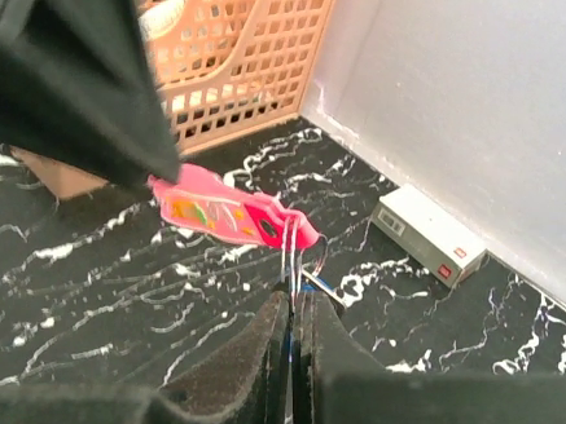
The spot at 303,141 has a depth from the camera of 63.0 cm.
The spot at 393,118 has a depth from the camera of 62.1 cm.
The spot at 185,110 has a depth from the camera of 51.4 cm.
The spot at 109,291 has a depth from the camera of 40.7 cm.
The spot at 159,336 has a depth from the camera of 38.7 cm.
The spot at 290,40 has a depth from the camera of 57.2 cm.
